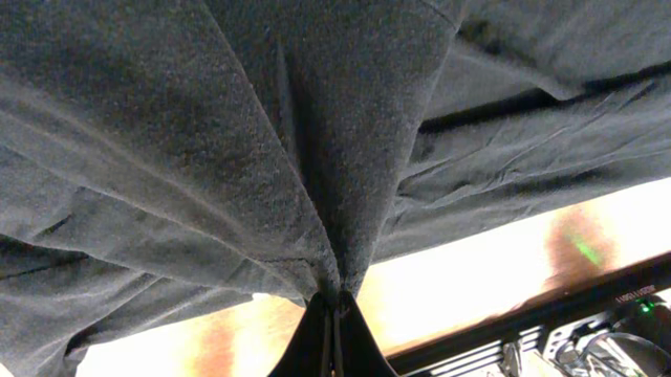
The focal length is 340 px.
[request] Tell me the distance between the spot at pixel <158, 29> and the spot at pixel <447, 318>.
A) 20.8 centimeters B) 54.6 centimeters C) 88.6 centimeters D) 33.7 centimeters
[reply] D
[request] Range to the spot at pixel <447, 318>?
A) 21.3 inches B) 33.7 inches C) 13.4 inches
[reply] C
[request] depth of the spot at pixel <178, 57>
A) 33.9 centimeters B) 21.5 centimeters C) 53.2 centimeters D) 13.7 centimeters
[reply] D
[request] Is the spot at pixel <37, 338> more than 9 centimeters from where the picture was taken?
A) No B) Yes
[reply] B
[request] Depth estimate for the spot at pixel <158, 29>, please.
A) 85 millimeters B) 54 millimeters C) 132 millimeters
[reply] C
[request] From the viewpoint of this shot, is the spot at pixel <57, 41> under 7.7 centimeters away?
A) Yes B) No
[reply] B
